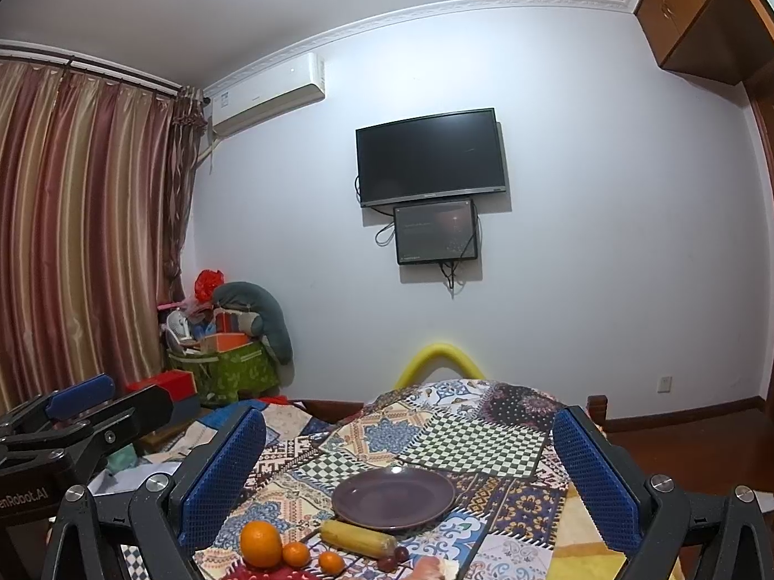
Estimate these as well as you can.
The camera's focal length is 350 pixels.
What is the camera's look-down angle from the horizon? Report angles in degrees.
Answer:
2 degrees
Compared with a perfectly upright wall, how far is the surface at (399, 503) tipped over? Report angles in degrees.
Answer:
86 degrees
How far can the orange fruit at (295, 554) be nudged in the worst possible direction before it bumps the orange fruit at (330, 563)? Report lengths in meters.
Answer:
0.014 metres
